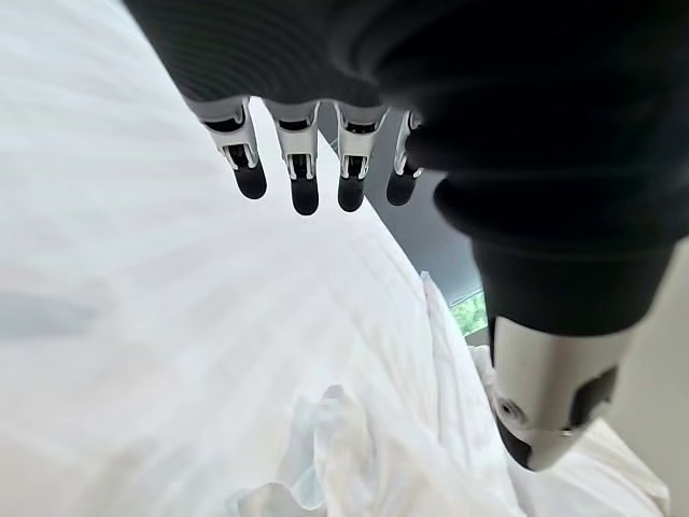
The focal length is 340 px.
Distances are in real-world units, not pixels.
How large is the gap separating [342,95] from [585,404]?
12.3cm

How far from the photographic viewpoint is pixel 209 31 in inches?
2.62

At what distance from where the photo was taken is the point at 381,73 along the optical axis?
0.073 meters

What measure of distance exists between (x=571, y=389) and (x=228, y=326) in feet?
0.789

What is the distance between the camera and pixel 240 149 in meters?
0.159

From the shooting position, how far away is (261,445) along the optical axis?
234 mm

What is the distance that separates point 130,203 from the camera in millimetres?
270

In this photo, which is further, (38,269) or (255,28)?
(38,269)

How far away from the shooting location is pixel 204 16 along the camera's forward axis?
2.60 inches

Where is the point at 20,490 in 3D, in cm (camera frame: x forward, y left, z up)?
(13.8, 13.9, -9.0)

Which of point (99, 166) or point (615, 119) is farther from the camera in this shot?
point (99, 166)

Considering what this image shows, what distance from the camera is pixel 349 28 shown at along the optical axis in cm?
6.7

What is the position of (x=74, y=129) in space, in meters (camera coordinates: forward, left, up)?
(0.269, 0.222, 0.118)

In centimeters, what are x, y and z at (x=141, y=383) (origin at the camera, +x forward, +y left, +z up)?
(19.1, 11.9, -6.0)

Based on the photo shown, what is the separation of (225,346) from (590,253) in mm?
248

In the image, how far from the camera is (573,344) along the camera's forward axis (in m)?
0.094

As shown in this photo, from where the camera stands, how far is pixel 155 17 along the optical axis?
6.8 cm

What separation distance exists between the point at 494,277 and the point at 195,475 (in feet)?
0.638

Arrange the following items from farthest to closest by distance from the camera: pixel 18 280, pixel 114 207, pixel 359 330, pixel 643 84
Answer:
pixel 359 330
pixel 114 207
pixel 18 280
pixel 643 84

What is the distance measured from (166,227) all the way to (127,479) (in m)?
0.194

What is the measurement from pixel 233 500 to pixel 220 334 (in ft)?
0.371

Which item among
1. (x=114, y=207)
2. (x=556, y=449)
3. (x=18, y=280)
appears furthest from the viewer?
(x=114, y=207)

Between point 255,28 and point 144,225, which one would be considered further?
point 144,225
